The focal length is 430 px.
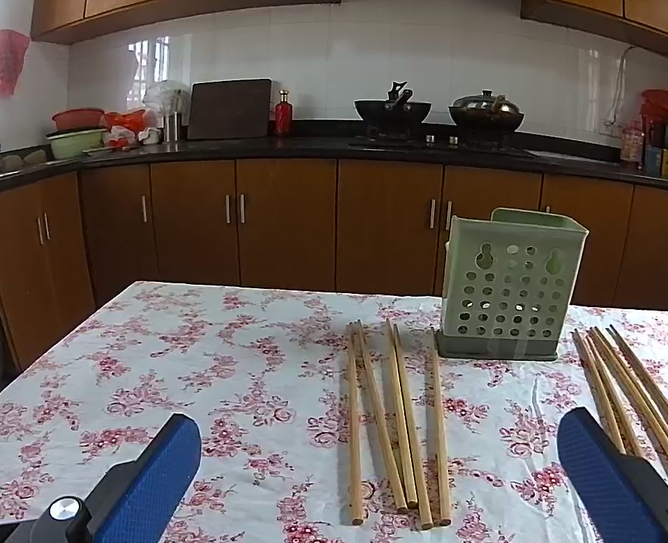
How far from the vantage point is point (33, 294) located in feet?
4.495

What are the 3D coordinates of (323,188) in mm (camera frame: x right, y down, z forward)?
(-40, -299, 1528)

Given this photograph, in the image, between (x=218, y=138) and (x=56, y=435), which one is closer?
(x=56, y=435)

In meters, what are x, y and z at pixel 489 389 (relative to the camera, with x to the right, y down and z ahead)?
(0.138, 0.106, 0.357)

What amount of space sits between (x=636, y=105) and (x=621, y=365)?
2.115 m

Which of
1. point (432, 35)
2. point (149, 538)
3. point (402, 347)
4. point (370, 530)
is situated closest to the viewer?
point (149, 538)

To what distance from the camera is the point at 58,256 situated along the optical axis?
1518 millimetres

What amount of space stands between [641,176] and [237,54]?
6.299 ft

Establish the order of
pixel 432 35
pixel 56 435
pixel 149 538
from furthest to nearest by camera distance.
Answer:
1. pixel 432 35
2. pixel 56 435
3. pixel 149 538

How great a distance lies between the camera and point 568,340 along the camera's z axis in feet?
1.445

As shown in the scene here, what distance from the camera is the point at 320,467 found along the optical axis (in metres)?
0.273

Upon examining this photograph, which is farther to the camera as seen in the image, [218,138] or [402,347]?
[218,138]

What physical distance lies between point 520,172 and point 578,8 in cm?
85.3

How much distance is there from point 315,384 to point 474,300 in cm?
16.7

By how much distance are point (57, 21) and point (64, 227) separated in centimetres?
112.5

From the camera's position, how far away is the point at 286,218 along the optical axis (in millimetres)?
1580

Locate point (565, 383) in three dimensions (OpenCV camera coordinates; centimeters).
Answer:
(21.8, 10.6, 35.7)

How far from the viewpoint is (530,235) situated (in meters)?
0.357

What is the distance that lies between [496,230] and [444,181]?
3.843 feet

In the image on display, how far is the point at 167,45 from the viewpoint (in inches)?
76.61

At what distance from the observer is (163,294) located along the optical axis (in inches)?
21.80

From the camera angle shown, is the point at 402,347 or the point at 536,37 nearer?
the point at 402,347

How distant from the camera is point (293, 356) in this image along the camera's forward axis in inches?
16.42
